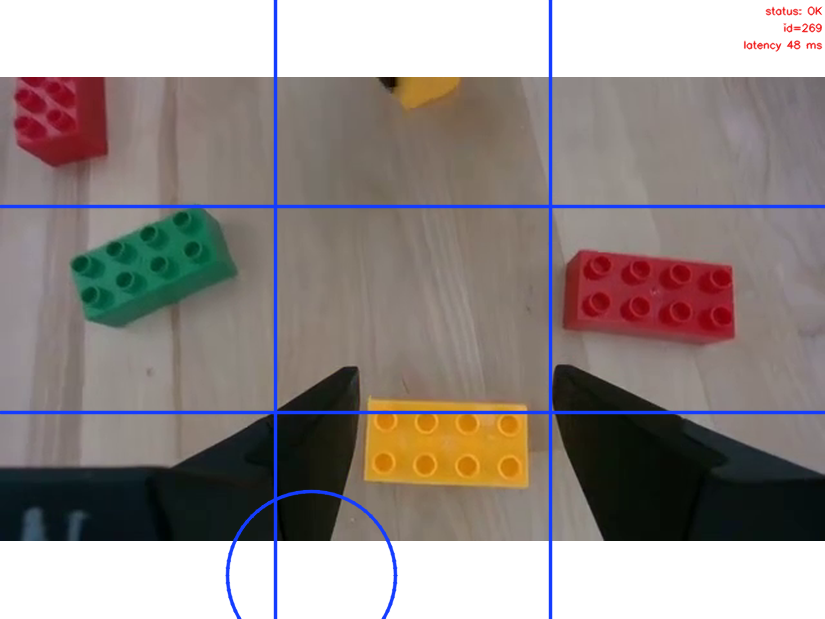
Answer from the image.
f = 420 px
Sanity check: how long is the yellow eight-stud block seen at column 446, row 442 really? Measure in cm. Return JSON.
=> {"estimate_cm": 6.2}
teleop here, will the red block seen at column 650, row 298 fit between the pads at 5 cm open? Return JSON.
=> {"estimate": true}
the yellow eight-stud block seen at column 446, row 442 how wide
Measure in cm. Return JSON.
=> {"estimate_cm": 3.1}
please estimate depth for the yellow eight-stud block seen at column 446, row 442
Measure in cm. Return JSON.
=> {"estimate_cm": 16.0}
